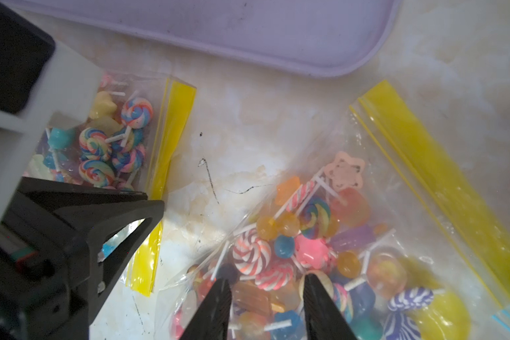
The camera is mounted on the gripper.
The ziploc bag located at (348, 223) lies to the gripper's right.
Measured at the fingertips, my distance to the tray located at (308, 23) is 15.1 centimetres.
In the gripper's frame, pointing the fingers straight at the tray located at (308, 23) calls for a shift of 2.6 centimetres to the right and 10.0 centimetres up.
